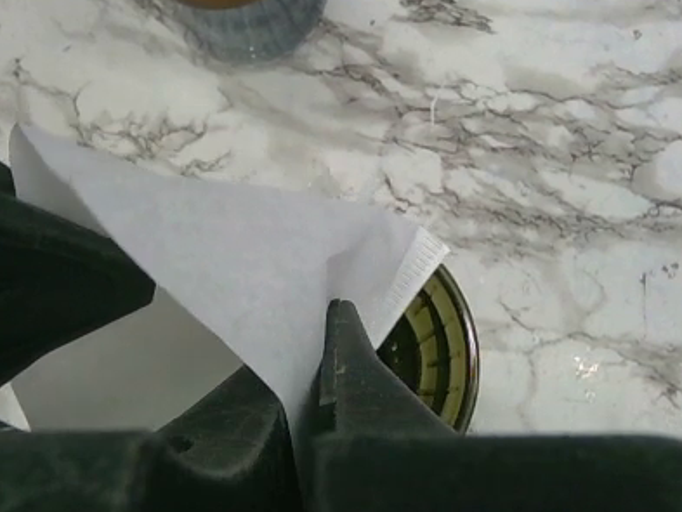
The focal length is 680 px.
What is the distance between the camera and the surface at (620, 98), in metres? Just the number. 0.469
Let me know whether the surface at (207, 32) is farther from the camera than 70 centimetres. No
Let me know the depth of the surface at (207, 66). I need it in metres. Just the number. 0.479
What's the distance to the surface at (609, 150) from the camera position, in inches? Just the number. 18.2
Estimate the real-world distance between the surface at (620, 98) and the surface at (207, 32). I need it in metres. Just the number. 0.288
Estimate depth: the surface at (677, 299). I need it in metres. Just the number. 0.442
